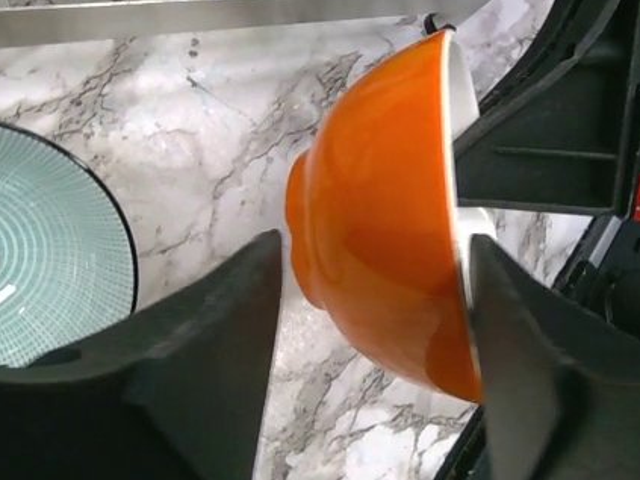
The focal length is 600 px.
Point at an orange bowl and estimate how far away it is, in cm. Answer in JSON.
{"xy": [382, 232], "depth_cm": 14.4}
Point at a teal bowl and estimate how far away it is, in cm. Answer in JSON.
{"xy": [24, 255], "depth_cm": 22.4}
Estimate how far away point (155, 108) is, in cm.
30.0
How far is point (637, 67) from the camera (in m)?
0.217
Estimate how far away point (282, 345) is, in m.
0.303
